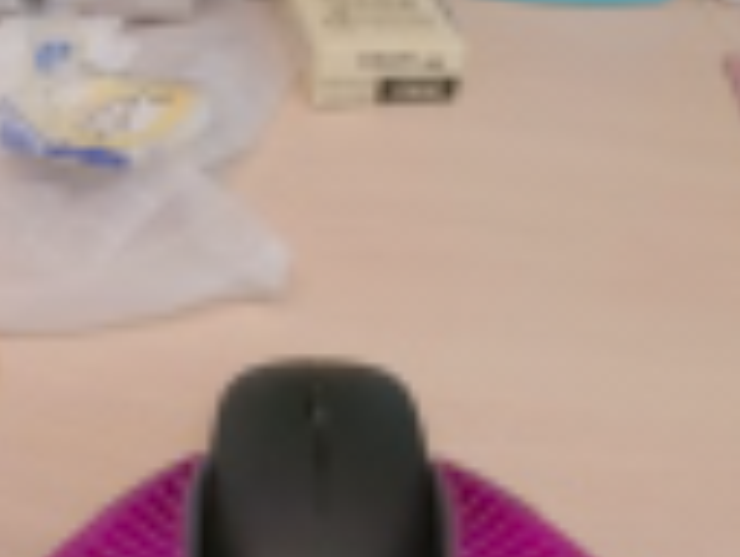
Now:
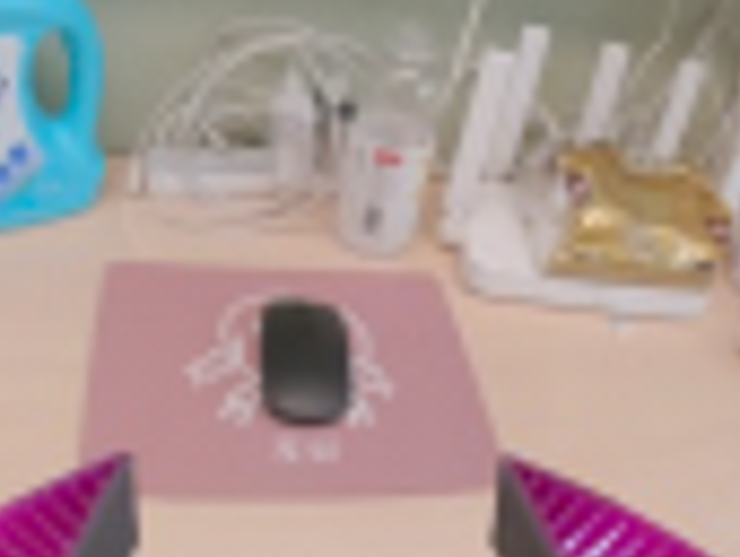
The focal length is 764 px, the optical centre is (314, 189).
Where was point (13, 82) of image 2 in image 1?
out of view
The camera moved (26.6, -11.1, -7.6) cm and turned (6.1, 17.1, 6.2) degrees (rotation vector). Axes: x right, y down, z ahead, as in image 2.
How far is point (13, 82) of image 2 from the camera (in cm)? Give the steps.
Same point in image 1: out of view, so can't triangulate
Depth by eye ≈ 51.6 cm
